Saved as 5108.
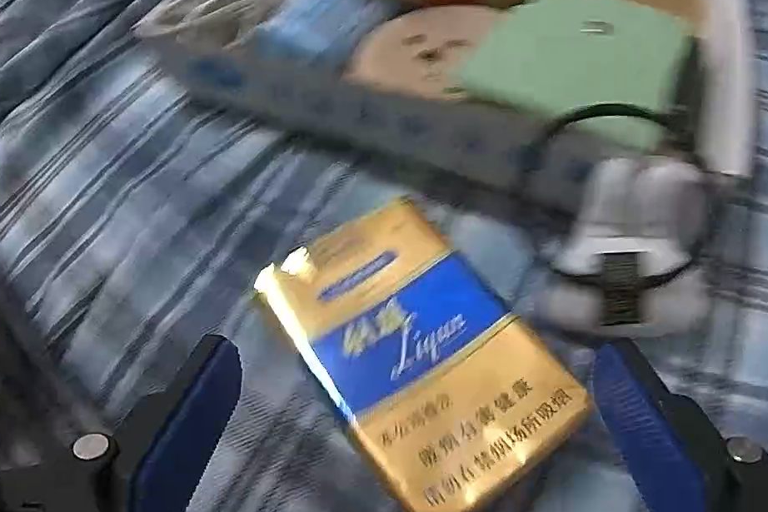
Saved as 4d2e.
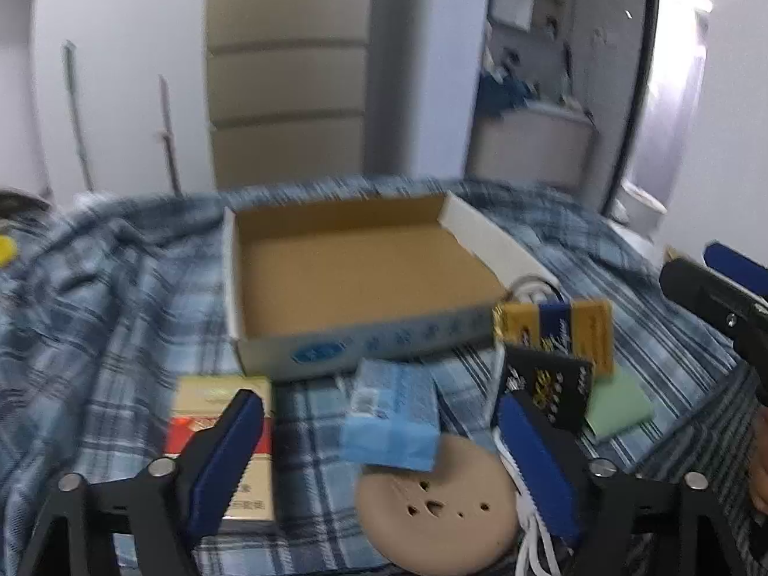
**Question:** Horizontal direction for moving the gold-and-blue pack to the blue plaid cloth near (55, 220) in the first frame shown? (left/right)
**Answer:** left

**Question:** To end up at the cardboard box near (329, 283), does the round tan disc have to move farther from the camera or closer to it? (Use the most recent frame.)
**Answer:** farther

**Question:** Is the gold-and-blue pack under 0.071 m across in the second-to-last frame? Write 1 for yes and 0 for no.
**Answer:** 1

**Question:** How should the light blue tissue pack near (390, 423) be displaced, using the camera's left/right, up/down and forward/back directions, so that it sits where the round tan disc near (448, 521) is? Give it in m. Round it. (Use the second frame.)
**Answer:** right by 0.03, down by 0.05, back by 0.01

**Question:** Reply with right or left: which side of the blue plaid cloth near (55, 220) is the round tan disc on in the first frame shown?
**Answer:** right

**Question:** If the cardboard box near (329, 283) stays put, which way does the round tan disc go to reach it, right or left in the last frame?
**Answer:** left

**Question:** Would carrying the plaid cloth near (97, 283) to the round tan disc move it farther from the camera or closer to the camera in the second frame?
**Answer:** closer

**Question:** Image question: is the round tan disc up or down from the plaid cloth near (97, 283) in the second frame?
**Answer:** down

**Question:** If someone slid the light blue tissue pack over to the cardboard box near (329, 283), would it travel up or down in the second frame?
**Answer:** up

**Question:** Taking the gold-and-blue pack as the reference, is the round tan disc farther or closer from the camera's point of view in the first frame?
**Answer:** farther

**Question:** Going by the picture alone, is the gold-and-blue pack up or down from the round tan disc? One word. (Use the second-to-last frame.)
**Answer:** down

